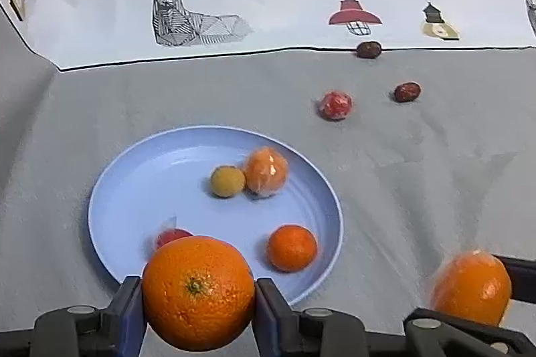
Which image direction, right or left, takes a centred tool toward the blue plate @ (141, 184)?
Left

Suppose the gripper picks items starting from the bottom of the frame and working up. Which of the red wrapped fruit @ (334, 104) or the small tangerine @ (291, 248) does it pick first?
The small tangerine

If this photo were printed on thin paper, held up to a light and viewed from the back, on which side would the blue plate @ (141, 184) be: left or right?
Right

